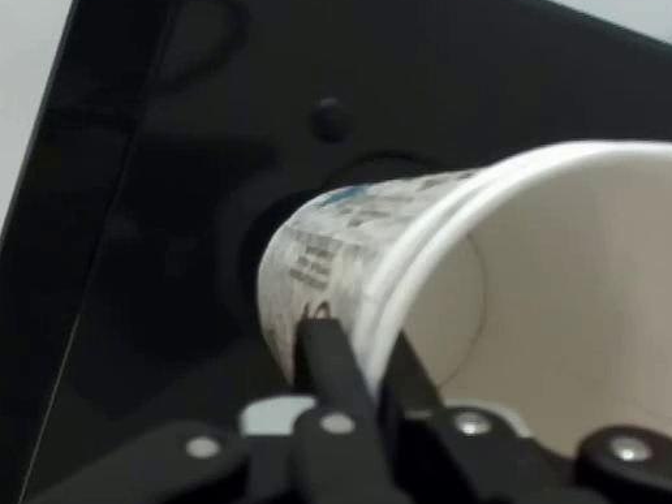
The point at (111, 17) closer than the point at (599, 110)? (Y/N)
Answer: Y
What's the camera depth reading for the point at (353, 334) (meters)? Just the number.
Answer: 0.162
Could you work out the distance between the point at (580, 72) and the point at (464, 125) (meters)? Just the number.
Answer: 0.042
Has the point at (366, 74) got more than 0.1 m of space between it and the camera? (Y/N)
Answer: Y
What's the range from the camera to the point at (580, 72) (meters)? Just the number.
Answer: 0.324
